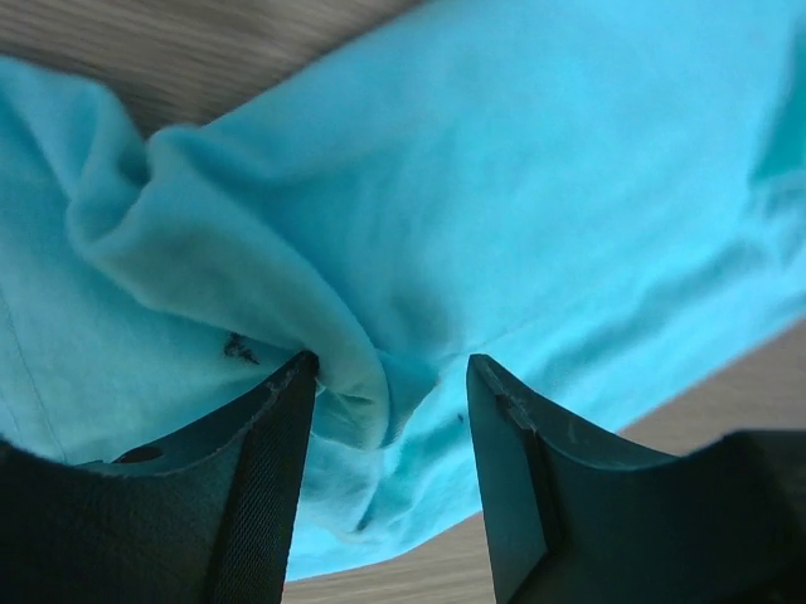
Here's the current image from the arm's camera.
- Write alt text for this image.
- Black gripper fingers beside a fold in a turquoise cloth on a wood-look surface.
- Say how far the tool tip is from the turquoise cloth at (503, 189). In millimetres, please. No need to be exact. Tell me briefly.
- Roughly 62 millimeters.
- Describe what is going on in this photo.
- A piece of soft turquoise fabric lies rumpled on a brownish-grey surface that looks like wood. Two black gripper fingers reach in from the bottom edge, near a raised fold in the fabric. Parts of the view are blurry.
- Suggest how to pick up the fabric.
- Pinch the raised fold and lift gently.
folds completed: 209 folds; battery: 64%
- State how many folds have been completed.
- 209 folds have been completed.
